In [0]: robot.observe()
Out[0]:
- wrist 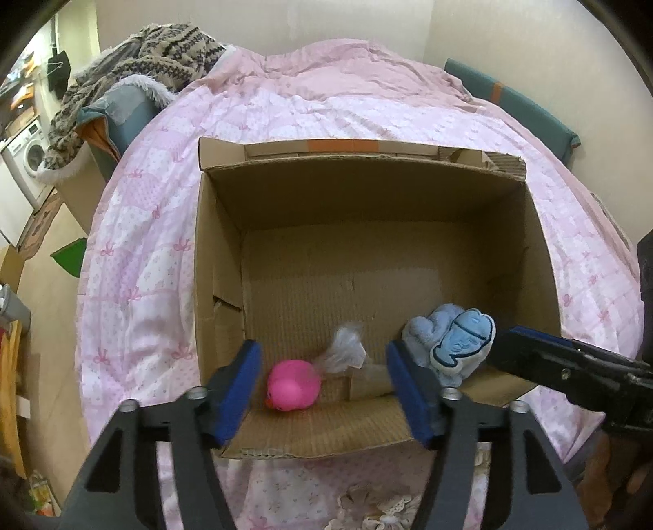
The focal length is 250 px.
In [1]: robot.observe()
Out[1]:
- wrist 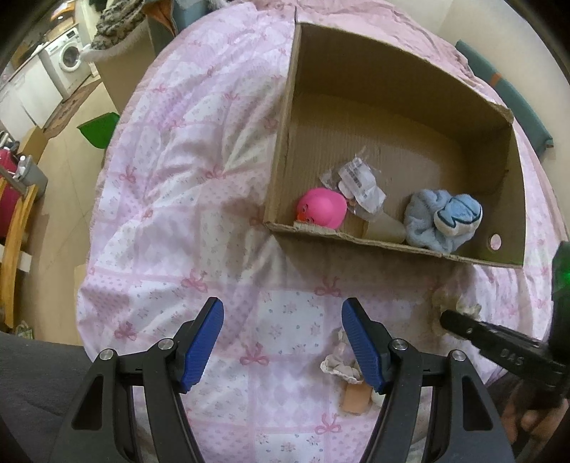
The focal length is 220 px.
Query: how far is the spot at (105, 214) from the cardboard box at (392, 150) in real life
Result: 34.1 cm
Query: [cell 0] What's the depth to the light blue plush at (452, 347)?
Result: 17.5 cm
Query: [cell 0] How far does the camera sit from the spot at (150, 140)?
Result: 30.7 cm
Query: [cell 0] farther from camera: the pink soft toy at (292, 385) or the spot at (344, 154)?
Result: the spot at (344, 154)
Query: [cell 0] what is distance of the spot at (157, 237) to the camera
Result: 26.7 cm
